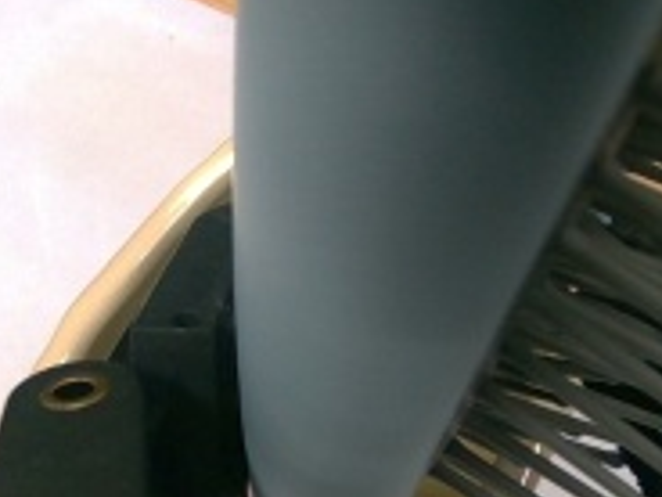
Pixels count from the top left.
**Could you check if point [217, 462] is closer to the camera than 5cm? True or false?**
False

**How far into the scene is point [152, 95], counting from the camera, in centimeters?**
31

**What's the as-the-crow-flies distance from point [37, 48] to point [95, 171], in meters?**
0.08

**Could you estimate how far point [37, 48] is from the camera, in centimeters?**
33

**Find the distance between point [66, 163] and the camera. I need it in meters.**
0.30

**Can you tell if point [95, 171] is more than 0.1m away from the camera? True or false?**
True

